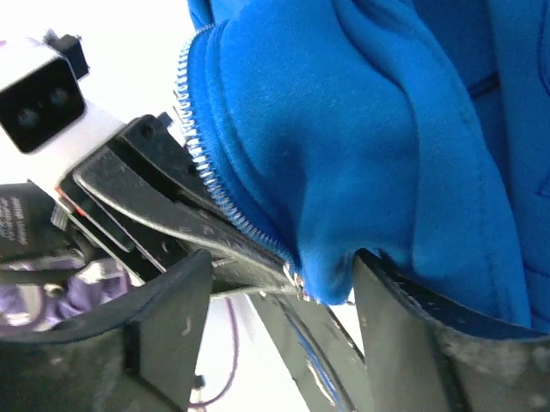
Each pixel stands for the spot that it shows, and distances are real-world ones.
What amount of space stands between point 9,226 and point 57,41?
0.119 meters

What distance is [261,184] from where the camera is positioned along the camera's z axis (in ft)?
0.387

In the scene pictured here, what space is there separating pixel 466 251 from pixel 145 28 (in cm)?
64.0

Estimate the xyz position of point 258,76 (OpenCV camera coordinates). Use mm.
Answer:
(-5, -37, 107)

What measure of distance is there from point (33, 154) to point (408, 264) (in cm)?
18.5

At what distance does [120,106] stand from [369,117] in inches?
25.63

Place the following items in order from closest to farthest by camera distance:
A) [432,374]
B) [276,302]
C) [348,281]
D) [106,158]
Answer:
1. [432,374]
2. [348,281]
3. [106,158]
4. [276,302]

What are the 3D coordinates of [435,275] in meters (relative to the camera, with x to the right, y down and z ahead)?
(0.045, 0.019, 0.102)

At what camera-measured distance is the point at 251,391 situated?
499 mm

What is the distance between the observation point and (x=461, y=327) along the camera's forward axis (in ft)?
0.232

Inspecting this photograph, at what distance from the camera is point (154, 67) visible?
25.35 inches

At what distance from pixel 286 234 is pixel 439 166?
5.5 cm

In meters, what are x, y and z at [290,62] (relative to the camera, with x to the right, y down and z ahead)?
(0.004, -0.041, 0.105)

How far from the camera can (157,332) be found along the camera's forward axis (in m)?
0.084

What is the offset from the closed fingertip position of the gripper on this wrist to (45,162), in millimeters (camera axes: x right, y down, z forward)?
(-118, -42, 40)

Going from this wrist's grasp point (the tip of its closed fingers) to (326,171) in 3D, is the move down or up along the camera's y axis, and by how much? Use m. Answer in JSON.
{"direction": "up", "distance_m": 0.031}

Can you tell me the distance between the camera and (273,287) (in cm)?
19.1

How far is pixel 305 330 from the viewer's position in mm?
348

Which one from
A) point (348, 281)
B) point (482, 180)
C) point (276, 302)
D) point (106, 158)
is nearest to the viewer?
point (482, 180)

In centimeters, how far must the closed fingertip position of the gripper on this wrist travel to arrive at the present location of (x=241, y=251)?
3.7

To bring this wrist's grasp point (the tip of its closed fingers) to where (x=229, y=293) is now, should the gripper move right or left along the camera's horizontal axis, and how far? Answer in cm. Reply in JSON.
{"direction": "left", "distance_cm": 2.8}

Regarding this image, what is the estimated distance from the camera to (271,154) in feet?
0.371

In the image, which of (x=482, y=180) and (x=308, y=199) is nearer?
(x=482, y=180)

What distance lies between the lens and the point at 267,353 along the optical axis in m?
0.437

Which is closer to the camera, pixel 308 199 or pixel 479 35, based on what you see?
pixel 308 199

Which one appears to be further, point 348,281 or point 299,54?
point 348,281

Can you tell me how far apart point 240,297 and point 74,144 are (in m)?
0.351
